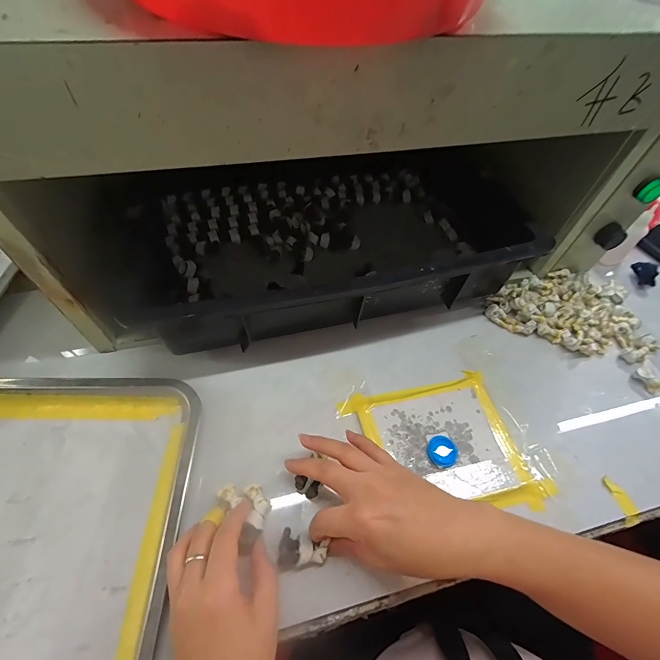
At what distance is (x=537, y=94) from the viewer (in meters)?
0.279

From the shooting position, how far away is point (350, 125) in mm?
255

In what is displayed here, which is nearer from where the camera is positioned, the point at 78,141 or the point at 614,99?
the point at 78,141

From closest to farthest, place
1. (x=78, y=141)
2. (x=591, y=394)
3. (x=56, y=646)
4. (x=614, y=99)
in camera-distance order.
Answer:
(x=78, y=141), (x=56, y=646), (x=614, y=99), (x=591, y=394)

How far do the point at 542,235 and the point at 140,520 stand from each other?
0.490 m

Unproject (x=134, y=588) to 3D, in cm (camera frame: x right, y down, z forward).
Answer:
(-15.3, 20.2, 27.1)

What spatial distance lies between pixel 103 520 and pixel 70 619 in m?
0.065

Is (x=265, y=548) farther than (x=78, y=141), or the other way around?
(x=265, y=548)

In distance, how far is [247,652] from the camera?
0.217m

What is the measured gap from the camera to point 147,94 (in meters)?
0.210

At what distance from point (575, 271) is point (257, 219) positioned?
46.6 centimetres

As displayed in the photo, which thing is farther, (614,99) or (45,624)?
(614,99)

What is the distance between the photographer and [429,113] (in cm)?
26.4

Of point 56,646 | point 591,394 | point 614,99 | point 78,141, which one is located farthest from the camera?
point 591,394

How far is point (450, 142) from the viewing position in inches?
11.20

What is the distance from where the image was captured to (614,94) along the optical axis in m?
0.289

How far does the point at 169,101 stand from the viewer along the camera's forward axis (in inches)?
8.48

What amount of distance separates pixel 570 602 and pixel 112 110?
44.0cm

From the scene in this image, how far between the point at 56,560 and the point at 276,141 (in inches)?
14.42

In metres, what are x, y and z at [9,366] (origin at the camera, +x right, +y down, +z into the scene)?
(-0.335, 0.039, 0.367)

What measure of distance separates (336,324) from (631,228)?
0.455 meters

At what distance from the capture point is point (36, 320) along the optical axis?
15.75 inches

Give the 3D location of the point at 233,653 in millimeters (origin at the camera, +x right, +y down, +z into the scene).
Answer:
(-59, 200, 213)
